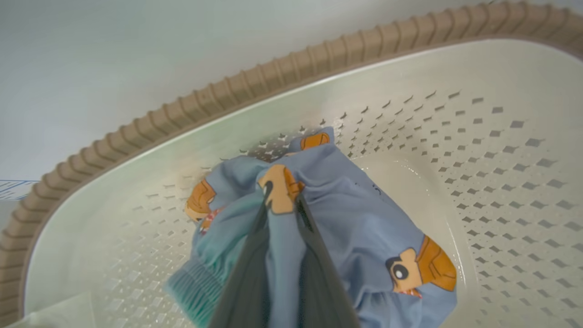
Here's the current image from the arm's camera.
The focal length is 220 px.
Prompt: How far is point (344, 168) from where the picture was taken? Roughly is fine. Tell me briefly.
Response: Around 12 cm.

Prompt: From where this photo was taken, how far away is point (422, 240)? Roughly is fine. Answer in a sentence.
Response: It's about 11 cm away.

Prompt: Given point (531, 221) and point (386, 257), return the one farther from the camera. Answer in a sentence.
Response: Point (531, 221) sits farther back.

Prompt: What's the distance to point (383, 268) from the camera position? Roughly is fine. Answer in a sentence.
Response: Point (383, 268) sits about 10 cm away.

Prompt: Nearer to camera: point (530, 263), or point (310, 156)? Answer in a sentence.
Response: Point (310, 156) is nearer.

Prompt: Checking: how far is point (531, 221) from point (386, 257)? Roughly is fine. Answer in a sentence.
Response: It comes to 11 cm.

